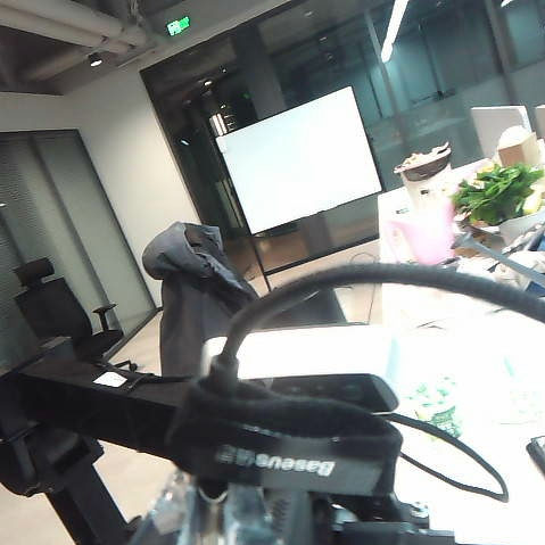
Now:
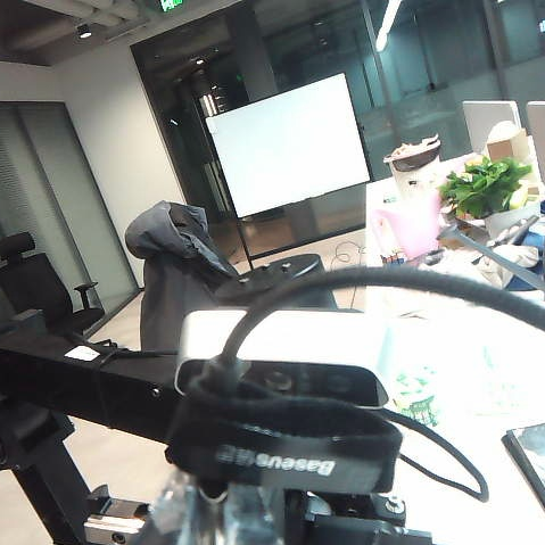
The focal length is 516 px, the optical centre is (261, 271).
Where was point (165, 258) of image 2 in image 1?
[182, 278]
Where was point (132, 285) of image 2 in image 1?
[149, 305]
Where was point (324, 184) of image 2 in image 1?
[335, 196]
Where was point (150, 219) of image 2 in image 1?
[166, 240]
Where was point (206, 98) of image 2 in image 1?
[215, 118]
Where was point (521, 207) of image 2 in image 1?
[535, 212]
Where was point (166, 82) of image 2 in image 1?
[176, 104]
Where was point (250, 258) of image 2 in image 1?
[266, 274]
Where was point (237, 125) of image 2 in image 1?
[247, 143]
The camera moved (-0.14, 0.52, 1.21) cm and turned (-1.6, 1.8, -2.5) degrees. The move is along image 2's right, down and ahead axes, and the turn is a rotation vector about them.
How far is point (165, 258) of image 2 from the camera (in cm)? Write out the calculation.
Match in image 1: (182, 278)
Lens distortion: small
Corrected for the turn = (182, 278) rotated by (1.6, -1.8, 2.5) degrees = (165, 260)
Parallax in y = 260 - 258 = 2 px, too small to triangulate
Estimated depth ≈ 165.5 cm
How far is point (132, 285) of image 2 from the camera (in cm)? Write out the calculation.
Match in image 1: (149, 305)
Lens distortion: small
Corrected for the turn = (149, 305) rotated by (1.6, -1.8, 2.5) degrees = (131, 285)
Parallax in x = 131 - 132 = -1 px, too small to triangulate
Estimated depth ≈ 601.0 cm
